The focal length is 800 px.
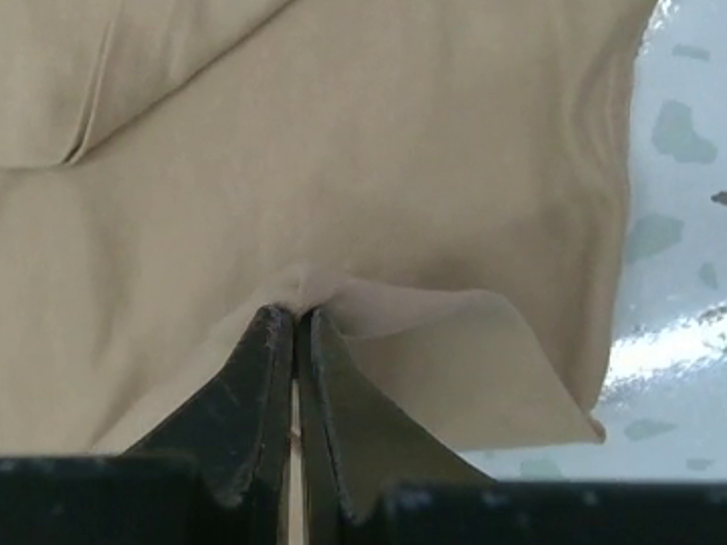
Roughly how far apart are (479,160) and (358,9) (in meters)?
0.06

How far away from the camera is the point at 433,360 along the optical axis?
24.3 cm

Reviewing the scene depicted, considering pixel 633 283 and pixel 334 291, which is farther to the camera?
pixel 633 283

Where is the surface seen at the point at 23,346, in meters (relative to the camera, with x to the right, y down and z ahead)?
(-0.125, 0.027, 0.285)

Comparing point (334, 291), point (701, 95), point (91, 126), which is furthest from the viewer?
point (91, 126)

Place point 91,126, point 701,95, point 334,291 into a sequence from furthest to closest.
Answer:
point 91,126 > point 701,95 > point 334,291

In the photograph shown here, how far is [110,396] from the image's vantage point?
0.935 ft

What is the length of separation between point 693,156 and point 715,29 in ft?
0.12

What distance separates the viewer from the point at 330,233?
265 mm

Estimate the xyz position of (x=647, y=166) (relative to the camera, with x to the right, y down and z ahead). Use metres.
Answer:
(0.086, -0.033, 0.248)

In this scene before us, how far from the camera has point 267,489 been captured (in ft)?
0.23

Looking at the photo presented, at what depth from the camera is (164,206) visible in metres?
0.27

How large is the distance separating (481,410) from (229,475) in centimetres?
18.6

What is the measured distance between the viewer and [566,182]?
25.1 centimetres

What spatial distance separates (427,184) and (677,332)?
3.52 inches

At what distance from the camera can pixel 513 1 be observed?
0.24 m

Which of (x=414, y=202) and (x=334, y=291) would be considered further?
(x=414, y=202)

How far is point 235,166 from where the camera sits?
267mm

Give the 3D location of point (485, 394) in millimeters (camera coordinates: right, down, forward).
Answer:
(37, 37, 250)

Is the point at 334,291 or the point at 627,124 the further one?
the point at 627,124

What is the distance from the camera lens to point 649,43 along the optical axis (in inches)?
9.58

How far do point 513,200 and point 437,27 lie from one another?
6.0cm

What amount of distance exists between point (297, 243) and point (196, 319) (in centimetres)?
4.6
